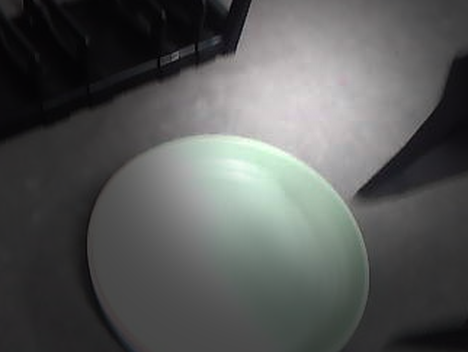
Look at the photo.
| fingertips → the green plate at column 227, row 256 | 393mm |
